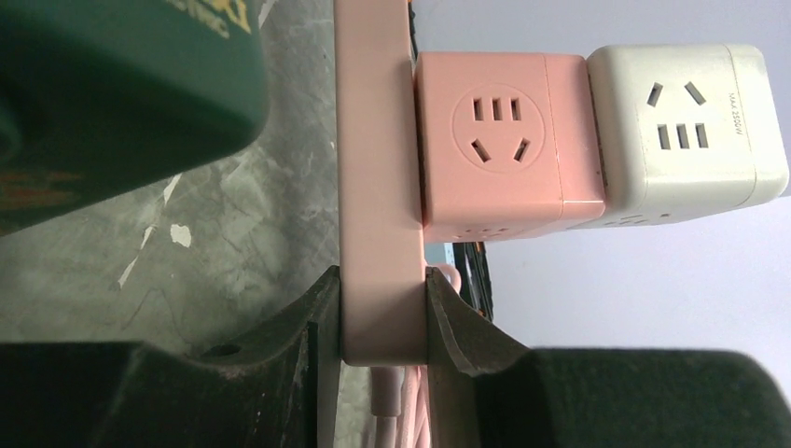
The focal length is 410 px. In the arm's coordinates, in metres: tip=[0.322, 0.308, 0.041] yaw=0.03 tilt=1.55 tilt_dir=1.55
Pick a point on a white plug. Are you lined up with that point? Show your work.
White plug: pixel (690, 142)
Spot straight below the gripper: (387, 272)
Gap right in the picture ≈ -0.017 m (as if seen from straight overhead; perspective puts the point's pixel right of the landing spot)
Gap up in the picture ≈ 0.015 m
Picture right, in the arm's axes = (cos(yaw), sin(yaw)) = (cos(0.03), sin(0.03)) = (1.000, 0.030)
Picture up, in the arm's axes = (-sin(yaw), cos(yaw)) = (-0.030, 1.000)
Move = gap right · picture right + gap up · picture up = -0.017 · (1.000, 0.030) + 0.015 · (-0.030, 1.000) = (-0.017, 0.014) m
New position = tip + move = (0.322, 0.308) + (-0.017, 0.014) = (0.305, 0.322) m
Distance to move = √((-0.017)² + 0.014²) = 0.022 m
Lined up (within 0.02 m)? 0.022 ≥ 0.02, so no
